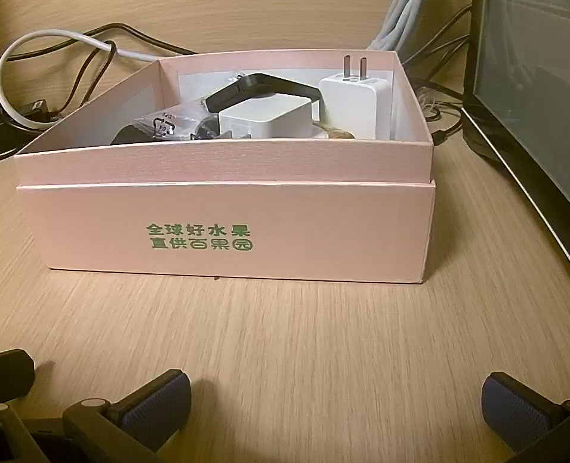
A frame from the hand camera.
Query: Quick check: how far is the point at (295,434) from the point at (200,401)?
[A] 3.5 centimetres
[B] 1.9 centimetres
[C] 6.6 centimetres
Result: A
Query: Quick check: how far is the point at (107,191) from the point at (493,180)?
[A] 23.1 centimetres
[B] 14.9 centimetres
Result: A
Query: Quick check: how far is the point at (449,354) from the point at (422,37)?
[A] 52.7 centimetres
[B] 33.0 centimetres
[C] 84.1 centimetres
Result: B
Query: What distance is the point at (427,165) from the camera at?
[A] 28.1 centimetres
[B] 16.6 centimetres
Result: B
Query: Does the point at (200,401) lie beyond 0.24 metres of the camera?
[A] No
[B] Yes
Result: A
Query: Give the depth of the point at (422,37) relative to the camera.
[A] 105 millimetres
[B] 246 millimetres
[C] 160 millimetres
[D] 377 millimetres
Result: D
